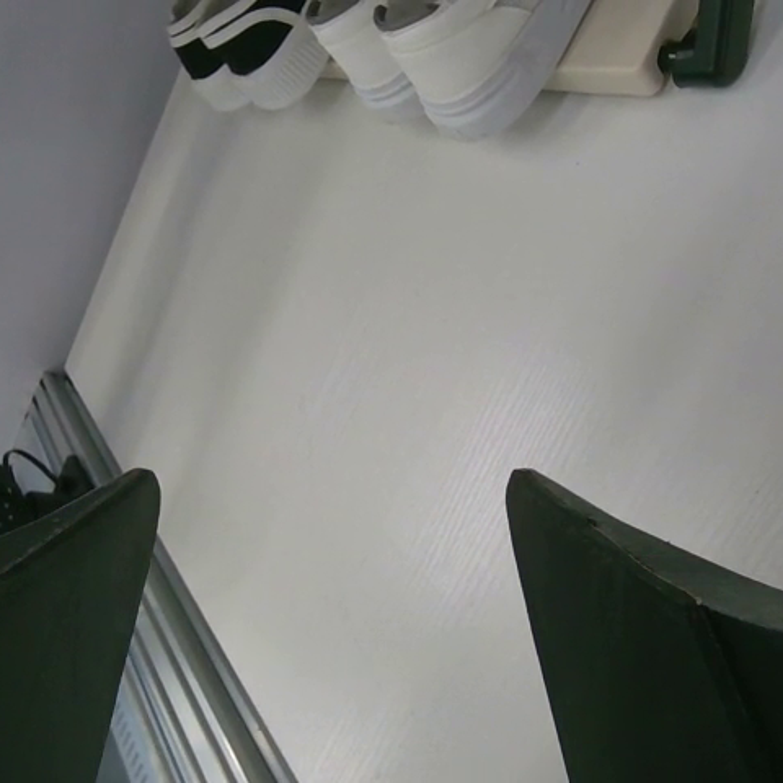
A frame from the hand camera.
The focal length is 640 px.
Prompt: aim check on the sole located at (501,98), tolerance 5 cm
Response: nope

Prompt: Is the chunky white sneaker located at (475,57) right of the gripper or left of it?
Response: right

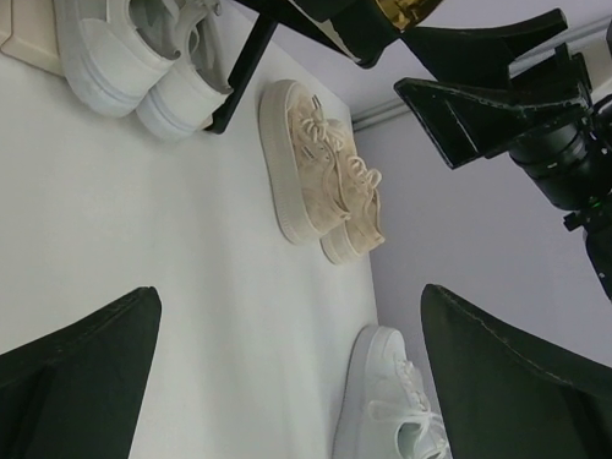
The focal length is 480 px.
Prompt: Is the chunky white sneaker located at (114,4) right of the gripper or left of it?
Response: left

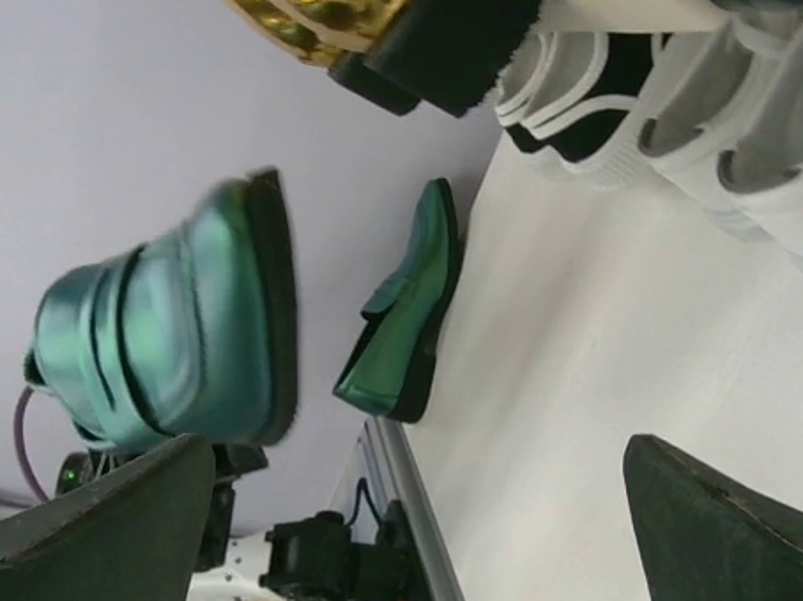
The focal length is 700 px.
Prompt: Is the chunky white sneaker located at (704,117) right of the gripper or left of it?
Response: right

